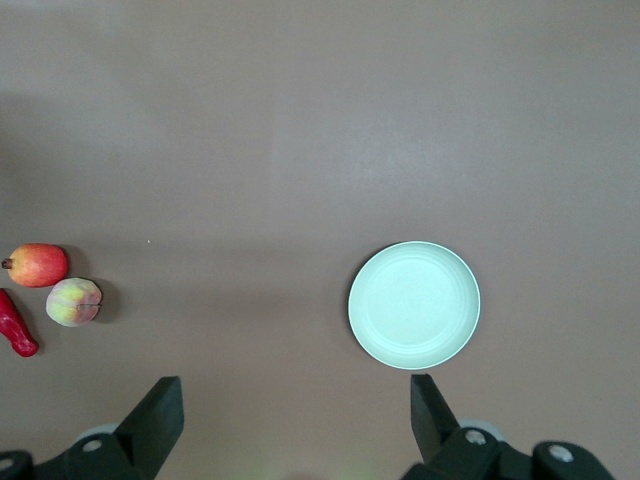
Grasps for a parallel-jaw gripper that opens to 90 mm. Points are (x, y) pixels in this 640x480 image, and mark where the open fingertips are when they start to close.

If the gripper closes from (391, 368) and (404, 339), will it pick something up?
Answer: Yes

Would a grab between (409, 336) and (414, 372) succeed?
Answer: Yes

